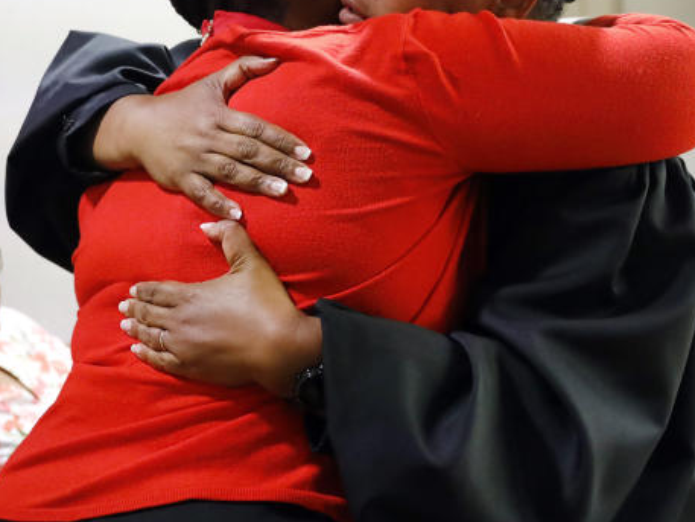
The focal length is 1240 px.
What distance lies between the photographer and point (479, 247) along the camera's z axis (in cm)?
119

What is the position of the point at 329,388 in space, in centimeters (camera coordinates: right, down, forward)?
(-2, 10, 101)

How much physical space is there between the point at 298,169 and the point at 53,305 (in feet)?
7.82

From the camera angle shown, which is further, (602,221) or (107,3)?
(107,3)

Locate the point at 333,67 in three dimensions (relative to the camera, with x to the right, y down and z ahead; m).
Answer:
(-0.01, -0.16, 1.03)

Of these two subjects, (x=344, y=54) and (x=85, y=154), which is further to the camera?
(x=85, y=154)

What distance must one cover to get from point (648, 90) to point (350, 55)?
0.84 feet

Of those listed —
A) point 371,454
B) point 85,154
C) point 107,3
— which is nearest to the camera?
point 371,454

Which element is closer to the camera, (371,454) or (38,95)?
(371,454)

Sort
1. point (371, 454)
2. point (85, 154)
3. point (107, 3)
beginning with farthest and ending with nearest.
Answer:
1. point (107, 3)
2. point (85, 154)
3. point (371, 454)

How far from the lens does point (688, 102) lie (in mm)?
1112

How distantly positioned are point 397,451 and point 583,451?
0.18 meters

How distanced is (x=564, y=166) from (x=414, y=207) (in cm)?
14

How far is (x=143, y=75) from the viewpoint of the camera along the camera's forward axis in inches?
54.4

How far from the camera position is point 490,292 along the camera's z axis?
1143 millimetres

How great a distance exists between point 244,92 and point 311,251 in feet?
0.53

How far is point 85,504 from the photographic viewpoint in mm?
1022

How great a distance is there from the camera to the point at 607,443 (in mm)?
1091

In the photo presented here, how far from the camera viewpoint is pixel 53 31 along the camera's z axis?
3.21m

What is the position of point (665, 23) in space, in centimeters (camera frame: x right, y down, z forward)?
(29, -21, 114)

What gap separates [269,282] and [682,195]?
0.42 metres

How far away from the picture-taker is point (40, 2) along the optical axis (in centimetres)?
317

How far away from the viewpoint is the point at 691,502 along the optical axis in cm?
131
